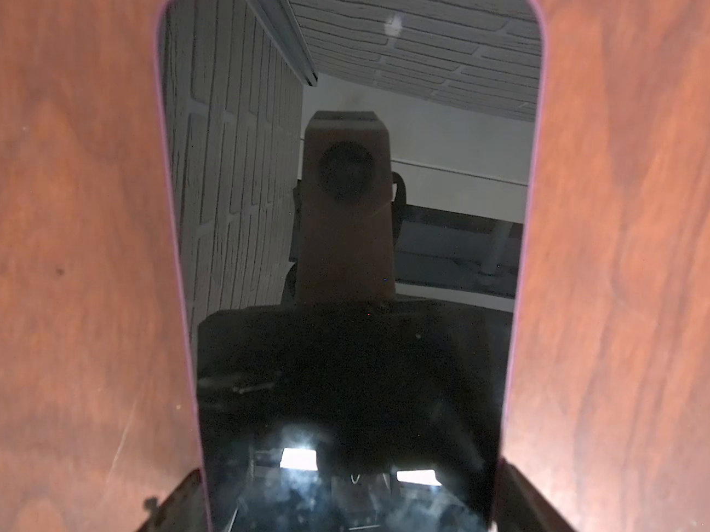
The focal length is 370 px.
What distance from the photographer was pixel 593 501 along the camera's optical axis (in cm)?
10.4

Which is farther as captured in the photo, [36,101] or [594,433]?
[594,433]

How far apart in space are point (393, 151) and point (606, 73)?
49 mm

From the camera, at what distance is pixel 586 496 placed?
0.104 m

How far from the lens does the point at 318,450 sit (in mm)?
91

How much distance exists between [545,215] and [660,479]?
80 millimetres

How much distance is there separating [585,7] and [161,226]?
4.05 inches

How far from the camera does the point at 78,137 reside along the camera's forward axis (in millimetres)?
81

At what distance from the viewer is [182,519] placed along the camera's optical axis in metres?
0.077

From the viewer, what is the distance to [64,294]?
0.291ft

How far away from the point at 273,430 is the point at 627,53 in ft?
0.372

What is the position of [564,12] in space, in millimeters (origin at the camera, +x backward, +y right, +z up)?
(-78, 44, 50)

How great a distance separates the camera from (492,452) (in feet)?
0.313

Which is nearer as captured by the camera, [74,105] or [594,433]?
[74,105]

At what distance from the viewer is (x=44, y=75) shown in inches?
3.09

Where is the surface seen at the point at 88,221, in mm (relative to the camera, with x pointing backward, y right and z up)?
(-85, -62, 10)
